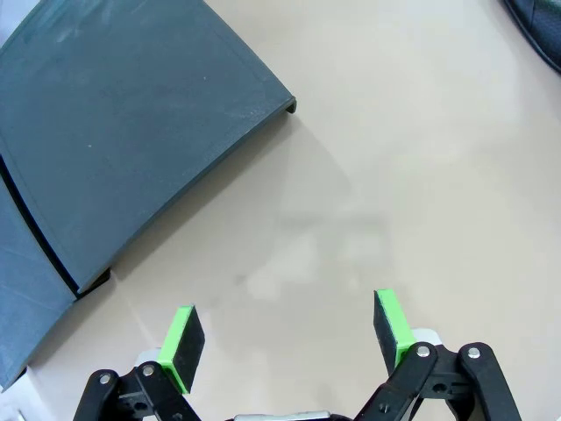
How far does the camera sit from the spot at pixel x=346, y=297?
23.6 centimeters from the camera.
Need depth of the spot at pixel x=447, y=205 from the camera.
Close to 22.9 centimeters.
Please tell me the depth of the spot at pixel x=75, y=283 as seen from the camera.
It's 21.8 centimeters away.
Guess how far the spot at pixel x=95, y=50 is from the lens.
I'd say 19.1 centimeters.
